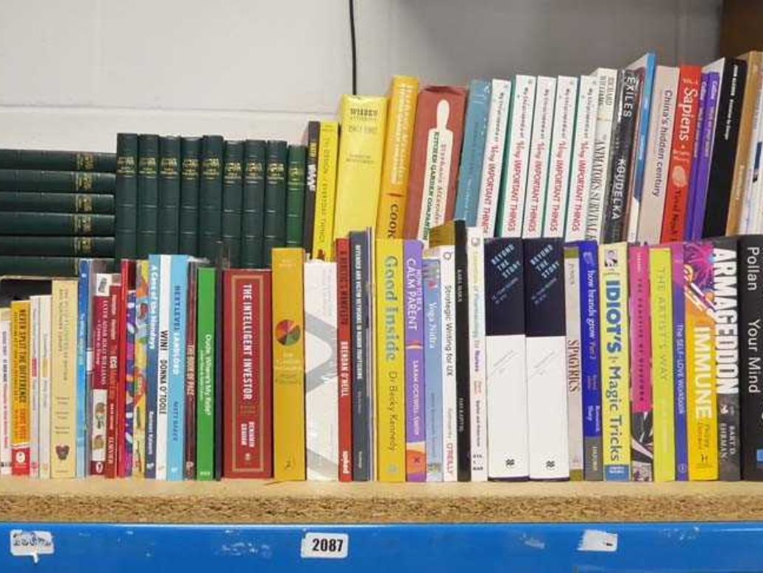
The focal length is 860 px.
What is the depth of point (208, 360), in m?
0.87
